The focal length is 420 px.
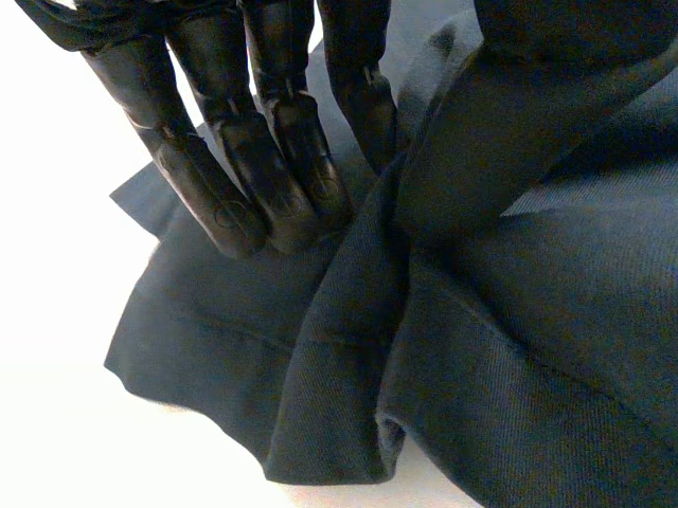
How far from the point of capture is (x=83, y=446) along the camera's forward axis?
15.4 cm

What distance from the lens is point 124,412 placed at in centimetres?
16.0

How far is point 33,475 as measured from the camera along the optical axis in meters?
0.150

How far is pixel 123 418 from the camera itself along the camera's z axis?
0.518 ft

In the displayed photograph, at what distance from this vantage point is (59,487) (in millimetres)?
144

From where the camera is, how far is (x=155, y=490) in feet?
0.438

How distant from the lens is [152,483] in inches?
5.35

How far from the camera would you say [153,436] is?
149 millimetres
